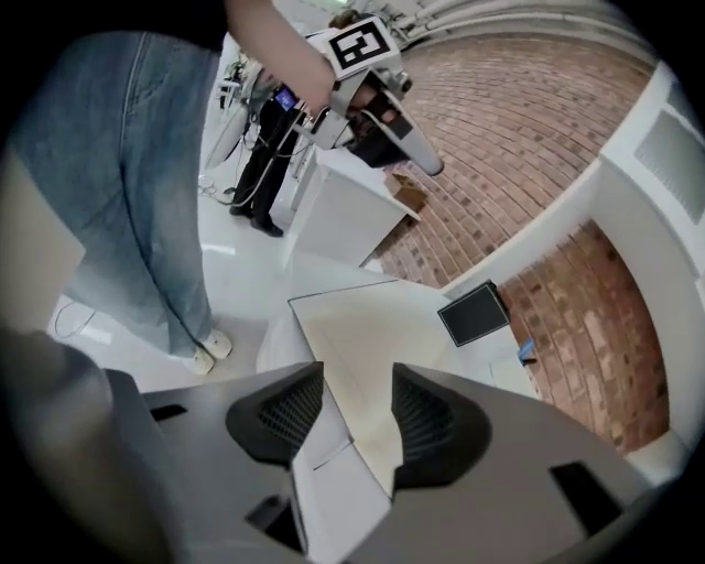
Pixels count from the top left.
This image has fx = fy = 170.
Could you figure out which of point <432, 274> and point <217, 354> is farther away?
point <432, 274>
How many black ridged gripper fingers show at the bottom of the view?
Two
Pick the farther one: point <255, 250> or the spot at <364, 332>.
point <255, 250>
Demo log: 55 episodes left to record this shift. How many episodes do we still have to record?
There are 55 episodes left to record.
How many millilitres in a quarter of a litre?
250 millilitres
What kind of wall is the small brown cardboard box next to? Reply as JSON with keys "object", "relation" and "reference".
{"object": "brown cardboard box", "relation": "next to", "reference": "brick wall"}
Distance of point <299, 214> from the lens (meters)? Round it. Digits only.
0.91
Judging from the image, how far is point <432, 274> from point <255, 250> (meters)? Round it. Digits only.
1.01
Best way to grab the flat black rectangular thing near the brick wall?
Grip it by its edges
